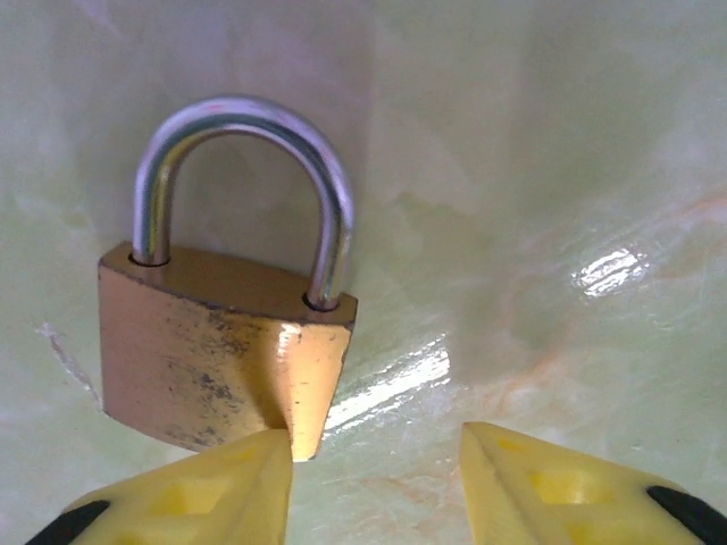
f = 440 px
Question: What is the distance between the camera and pixel column 235, row 172? A rough figure will do.
Answer: 8 cm.

Question: Estimate the camera's range to the padlock seen at column 210, row 351. A rough figure will do.
Answer: 8 cm.

Question: Is pixel column 310, row 102 nearer to the camera than pixel column 394, row 432, or the other way round?
Answer: Pixel column 310, row 102.

Question: I need to know which is nearer the camera, pixel column 325, row 458 or the steel shackle seen at column 244, row 118.
Answer: The steel shackle seen at column 244, row 118.

Question: How far from pixel column 698, row 43 is pixel column 310, row 102? A rough figure will do.
Answer: 6 cm.

Question: What is the depth value of pixel column 509, row 30? A rough figure will do.
Answer: 7 cm.

Question: Give me the depth of pixel column 108, row 348. A rough figure will do.
Answer: 9 cm.

